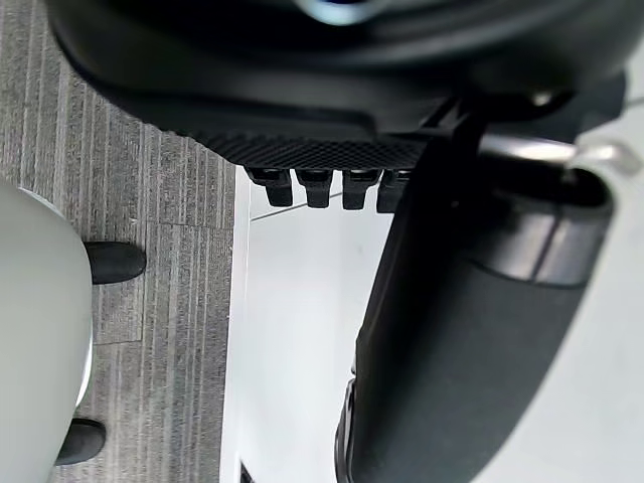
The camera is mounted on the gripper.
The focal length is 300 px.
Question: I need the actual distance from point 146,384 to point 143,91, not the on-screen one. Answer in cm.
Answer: around 63.9 centimeters

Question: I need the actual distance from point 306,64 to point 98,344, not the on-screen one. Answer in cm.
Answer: around 63.1 centimeters

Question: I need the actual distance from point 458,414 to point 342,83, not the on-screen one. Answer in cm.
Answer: around 5.3 centimeters

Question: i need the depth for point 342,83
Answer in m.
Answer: around 0.041 meters

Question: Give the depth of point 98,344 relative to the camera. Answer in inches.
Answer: around 19.6 inches

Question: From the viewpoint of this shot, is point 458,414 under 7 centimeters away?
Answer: yes

